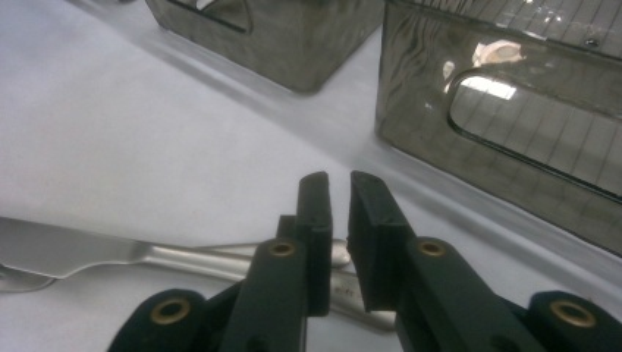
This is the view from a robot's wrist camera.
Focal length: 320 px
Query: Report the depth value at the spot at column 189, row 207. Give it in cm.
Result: The depth is 15.9 cm.
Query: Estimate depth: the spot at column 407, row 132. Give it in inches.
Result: Its depth is about 5.8 in.
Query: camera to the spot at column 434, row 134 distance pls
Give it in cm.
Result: It's roughly 13.7 cm from the lens.
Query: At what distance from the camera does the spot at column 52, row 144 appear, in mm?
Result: The camera is 190 mm from the spot at column 52, row 144.
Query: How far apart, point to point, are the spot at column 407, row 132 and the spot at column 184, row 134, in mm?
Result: Looks like 124 mm.
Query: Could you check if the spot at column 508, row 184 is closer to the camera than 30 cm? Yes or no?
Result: yes
